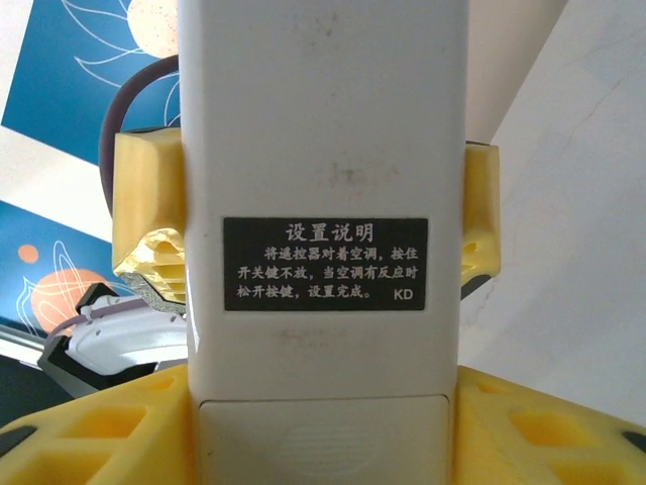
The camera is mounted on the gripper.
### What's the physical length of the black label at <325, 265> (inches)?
1.5 inches

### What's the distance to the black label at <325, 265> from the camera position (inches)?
2.9 inches

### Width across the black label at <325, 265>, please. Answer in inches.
0.7 inches

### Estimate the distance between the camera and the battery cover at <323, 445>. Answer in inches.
3.1 inches

